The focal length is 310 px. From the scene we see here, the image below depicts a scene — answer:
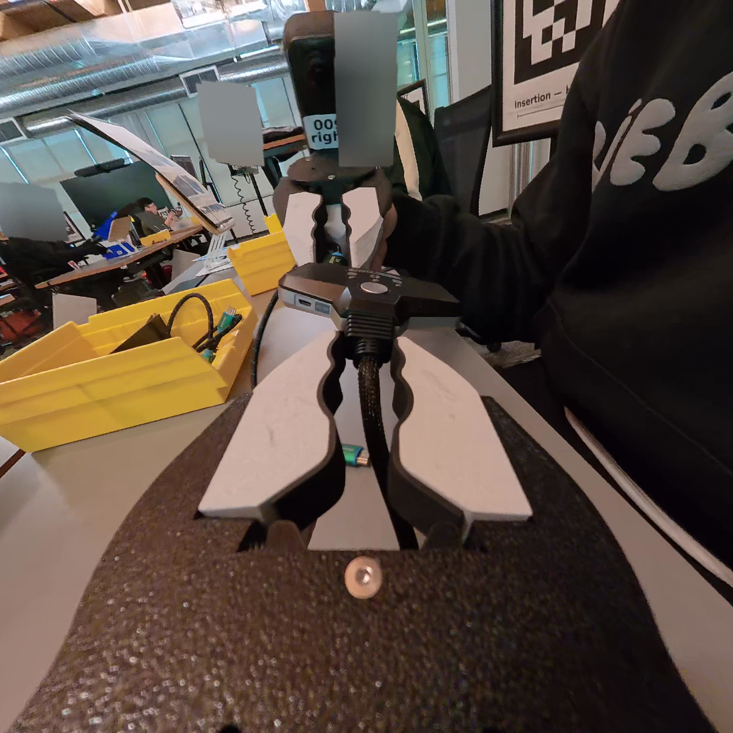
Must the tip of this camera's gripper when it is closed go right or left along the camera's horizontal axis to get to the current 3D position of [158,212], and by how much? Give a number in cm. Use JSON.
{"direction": "left", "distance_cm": 285.7}

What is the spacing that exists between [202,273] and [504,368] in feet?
3.862

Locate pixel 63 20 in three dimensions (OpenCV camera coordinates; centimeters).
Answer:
(-384.6, -438.3, 389.9)

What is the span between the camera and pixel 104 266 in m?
2.606

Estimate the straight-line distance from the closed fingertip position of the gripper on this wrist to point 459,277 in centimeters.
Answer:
26.9

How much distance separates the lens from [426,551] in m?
0.052

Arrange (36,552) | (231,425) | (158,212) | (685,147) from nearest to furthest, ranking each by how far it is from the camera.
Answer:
(231,425), (685,147), (36,552), (158,212)

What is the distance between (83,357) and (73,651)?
62.3cm

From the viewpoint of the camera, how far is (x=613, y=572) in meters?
0.053

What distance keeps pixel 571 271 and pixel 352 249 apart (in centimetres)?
21.2

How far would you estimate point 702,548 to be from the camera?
17.4cm

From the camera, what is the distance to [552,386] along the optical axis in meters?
0.336

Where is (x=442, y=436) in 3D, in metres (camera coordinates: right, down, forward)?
(0.019, 0.018, 0.079)

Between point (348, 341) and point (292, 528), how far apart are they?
0.277ft

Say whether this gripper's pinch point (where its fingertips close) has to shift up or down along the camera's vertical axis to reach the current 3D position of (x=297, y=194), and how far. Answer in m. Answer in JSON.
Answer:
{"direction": "up", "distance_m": 0.125}

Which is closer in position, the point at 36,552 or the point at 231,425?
the point at 231,425

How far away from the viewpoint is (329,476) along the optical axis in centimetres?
7.1

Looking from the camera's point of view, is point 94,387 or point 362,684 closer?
point 362,684

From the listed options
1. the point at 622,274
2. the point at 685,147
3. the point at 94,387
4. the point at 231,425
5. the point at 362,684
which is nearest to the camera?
the point at 362,684

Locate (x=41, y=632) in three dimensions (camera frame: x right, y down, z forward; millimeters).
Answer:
(-218, 179, 206)

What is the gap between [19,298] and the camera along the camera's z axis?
140.27 inches

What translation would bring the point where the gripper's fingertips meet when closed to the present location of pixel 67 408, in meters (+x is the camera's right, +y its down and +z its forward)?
(-0.346, 0.059, 0.212)

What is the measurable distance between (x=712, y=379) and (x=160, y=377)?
457 millimetres

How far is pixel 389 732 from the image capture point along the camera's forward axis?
36mm

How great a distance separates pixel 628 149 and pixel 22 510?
609 mm

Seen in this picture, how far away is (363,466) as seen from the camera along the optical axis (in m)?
0.259

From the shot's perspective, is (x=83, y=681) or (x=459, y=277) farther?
(x=459, y=277)
